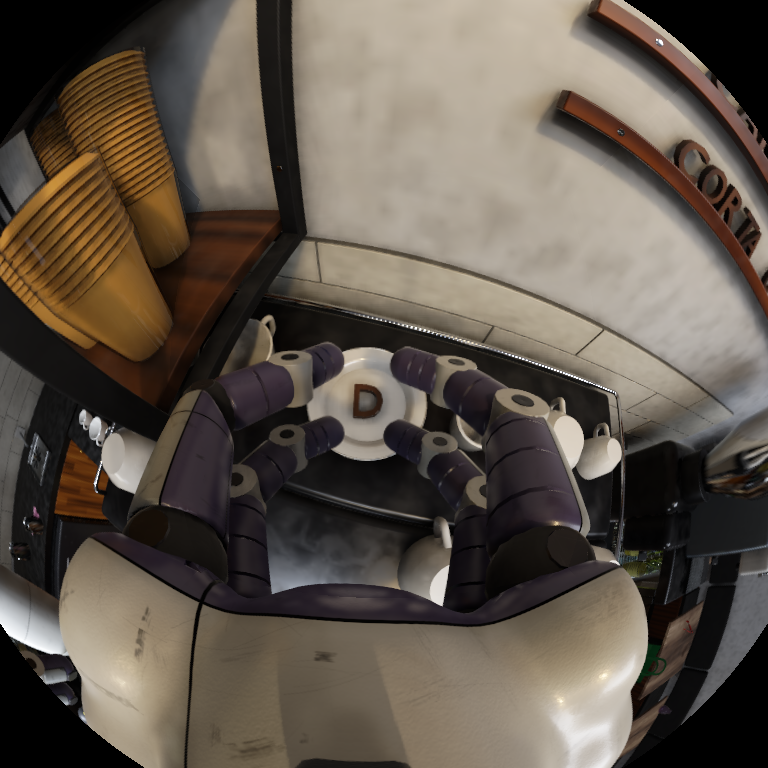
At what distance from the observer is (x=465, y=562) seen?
0.330ft

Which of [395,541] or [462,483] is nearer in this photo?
[462,483]

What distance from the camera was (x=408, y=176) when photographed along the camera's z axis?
20.7cm

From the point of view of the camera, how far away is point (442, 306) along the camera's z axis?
1.148ft

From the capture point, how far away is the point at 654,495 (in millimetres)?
345

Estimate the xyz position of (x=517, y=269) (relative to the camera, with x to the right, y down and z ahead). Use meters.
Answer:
(0.154, -0.132, 0.270)

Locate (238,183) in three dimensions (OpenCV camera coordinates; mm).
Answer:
(-174, -240, 231)

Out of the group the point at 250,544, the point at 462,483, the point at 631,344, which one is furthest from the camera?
the point at 631,344

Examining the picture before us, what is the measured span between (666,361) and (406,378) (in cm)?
47.9

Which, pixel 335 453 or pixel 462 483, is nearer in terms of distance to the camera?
pixel 462 483

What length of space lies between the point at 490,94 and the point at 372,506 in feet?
1.337

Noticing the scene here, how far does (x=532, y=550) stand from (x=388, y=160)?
289mm

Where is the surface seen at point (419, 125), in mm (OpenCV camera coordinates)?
(30, -220, 157)

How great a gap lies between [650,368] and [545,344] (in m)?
0.217

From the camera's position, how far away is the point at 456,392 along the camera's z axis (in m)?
0.142

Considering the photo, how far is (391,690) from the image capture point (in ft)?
0.055

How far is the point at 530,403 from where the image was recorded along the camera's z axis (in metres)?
0.112

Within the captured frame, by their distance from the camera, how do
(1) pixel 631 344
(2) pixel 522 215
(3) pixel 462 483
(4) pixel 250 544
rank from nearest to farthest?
(4) pixel 250 544 < (3) pixel 462 483 < (2) pixel 522 215 < (1) pixel 631 344

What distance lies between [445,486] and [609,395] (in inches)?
18.92

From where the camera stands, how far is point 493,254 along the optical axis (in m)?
0.264

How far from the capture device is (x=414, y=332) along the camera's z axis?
0.418 meters

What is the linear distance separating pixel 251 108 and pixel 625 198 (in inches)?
14.56
